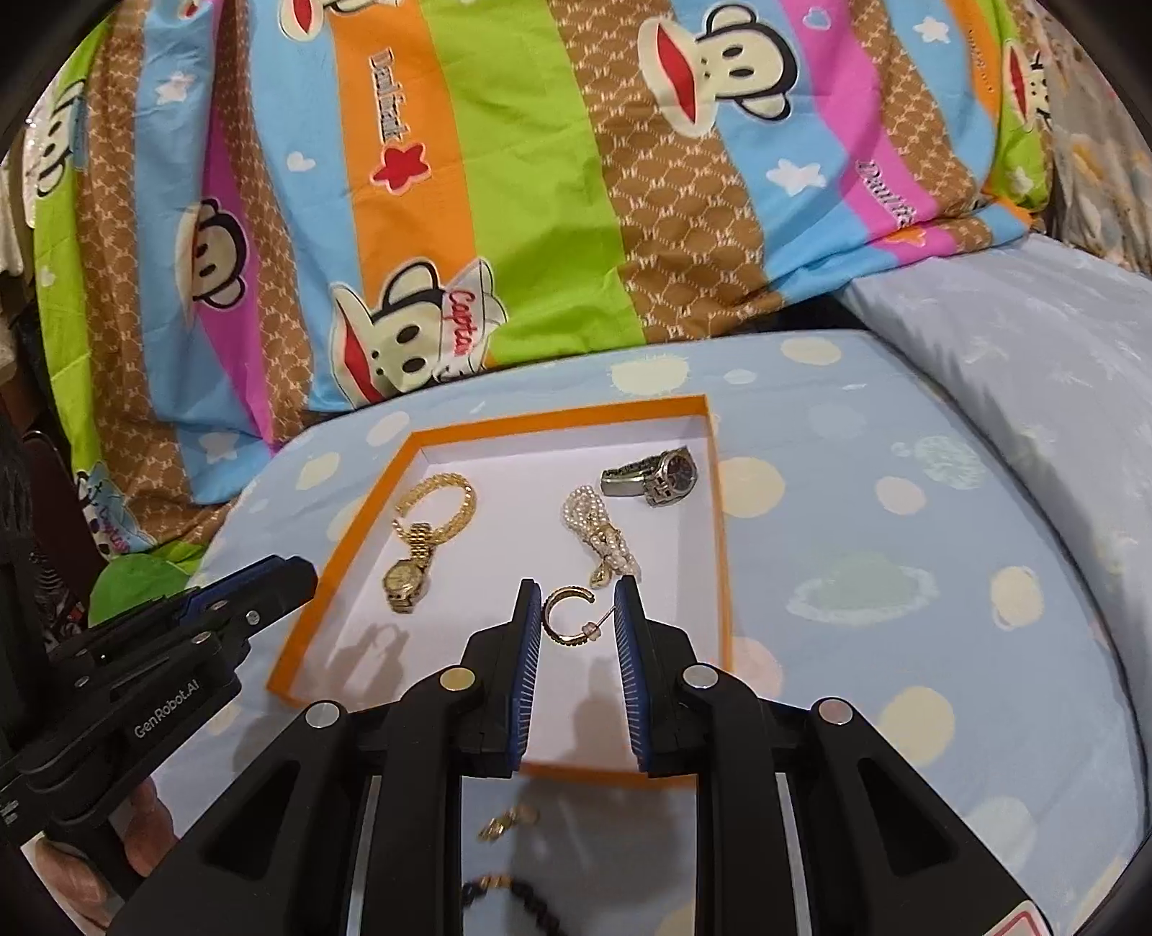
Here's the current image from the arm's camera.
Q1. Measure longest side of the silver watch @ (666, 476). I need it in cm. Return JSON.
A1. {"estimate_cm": 5.1}

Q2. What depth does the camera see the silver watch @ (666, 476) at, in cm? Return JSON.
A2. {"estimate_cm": 23.2}

